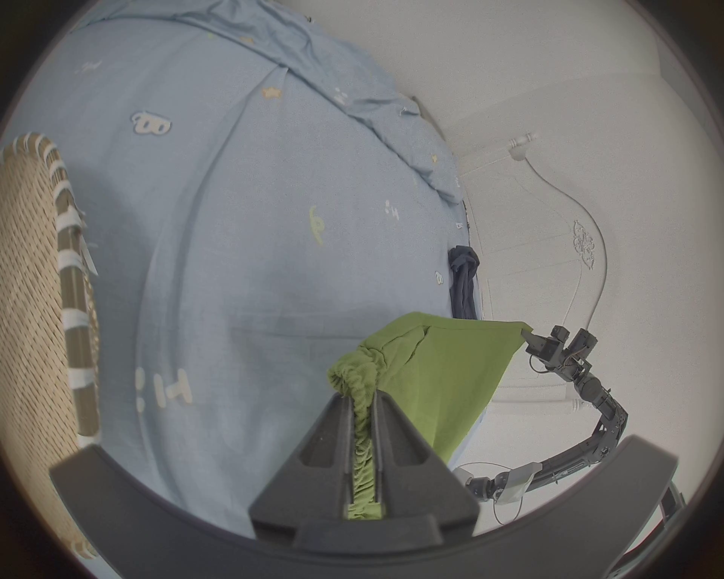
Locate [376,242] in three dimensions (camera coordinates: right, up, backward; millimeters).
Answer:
(23, 80, -320)

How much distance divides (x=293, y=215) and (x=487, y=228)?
1059 mm

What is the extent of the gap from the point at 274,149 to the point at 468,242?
94.8cm

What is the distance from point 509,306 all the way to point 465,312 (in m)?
0.43

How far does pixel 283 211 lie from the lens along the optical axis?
0.666 ft

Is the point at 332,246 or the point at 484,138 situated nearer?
the point at 332,246

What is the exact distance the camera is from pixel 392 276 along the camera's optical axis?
1.103 ft

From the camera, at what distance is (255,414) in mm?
144

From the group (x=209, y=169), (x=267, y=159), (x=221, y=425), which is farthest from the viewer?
(x=267, y=159)

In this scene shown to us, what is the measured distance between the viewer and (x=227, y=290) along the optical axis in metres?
0.15

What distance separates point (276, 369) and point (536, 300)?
40.30 inches

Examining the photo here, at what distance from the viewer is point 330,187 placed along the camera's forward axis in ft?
0.87

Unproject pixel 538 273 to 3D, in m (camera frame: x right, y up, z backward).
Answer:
(0.813, 0.076, -0.708)

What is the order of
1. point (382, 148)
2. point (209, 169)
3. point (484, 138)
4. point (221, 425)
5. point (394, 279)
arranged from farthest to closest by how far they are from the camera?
1. point (484, 138)
2. point (382, 148)
3. point (394, 279)
4. point (209, 169)
5. point (221, 425)

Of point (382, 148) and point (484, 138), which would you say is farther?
point (484, 138)

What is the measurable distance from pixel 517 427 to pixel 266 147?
3.829 ft

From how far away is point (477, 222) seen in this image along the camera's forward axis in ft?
3.14

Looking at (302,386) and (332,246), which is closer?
(302,386)

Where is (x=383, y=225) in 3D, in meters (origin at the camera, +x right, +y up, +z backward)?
(0.039, 0.119, -0.346)

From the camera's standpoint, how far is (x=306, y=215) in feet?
0.74

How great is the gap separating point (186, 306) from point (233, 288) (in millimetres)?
43

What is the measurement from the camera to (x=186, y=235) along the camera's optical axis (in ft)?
0.42

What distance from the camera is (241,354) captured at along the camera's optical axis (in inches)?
5.83
